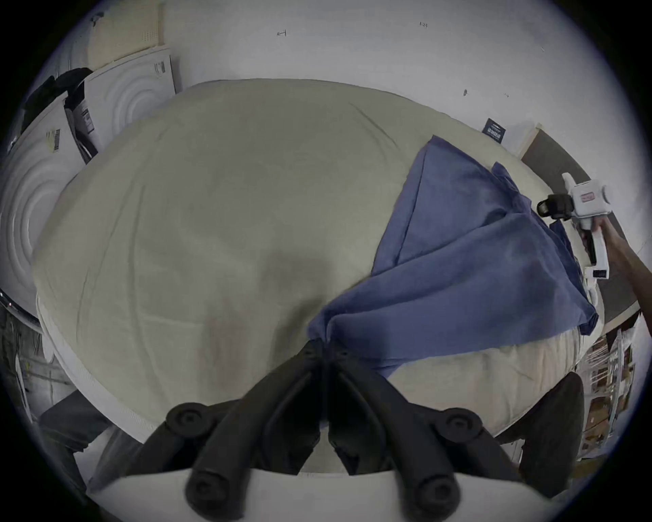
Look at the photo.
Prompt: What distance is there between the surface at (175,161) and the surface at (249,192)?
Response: Best guess: 6.1 in.

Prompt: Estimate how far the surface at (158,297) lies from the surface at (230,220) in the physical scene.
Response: Best guess: 3.6 in.

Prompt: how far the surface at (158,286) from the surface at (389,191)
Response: It comes to 9.5 in.

